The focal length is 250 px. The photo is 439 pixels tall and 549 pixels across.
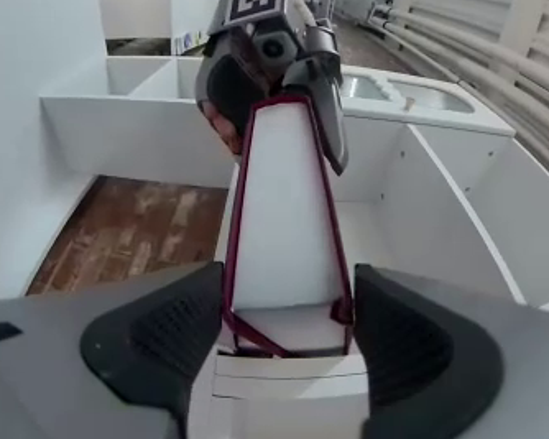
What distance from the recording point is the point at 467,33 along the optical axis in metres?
1.027

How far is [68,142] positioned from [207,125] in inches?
14.79

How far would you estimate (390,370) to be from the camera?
80 millimetres

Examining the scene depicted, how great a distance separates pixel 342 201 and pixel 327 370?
0.487m

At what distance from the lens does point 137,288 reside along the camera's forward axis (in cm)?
7.2

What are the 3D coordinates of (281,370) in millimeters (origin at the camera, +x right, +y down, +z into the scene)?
(4, 115, 186)

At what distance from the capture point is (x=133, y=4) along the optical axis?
87.2cm

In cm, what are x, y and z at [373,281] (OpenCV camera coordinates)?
(3.3, 2.2, 8.3)

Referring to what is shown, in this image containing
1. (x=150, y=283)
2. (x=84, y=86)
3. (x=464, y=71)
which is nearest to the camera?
(x=150, y=283)

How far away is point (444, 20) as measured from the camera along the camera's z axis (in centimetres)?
159.7

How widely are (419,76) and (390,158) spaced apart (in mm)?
1808

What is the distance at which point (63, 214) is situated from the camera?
499 mm

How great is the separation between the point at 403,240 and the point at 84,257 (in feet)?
2.314

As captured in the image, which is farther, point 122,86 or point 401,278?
point 122,86

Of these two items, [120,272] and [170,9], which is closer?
[120,272]

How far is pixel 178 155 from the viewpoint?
52.5 centimetres

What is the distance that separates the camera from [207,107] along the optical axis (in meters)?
0.191

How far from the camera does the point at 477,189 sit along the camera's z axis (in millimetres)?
586

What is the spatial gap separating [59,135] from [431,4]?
331.0 centimetres

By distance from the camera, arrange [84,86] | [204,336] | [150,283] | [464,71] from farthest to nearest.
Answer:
[464,71] > [84,86] > [204,336] > [150,283]

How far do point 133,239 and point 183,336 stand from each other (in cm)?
58.8

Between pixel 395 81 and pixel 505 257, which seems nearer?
pixel 505 257

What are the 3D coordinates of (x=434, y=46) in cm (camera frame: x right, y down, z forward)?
(125.6, -126.1, 137.9)
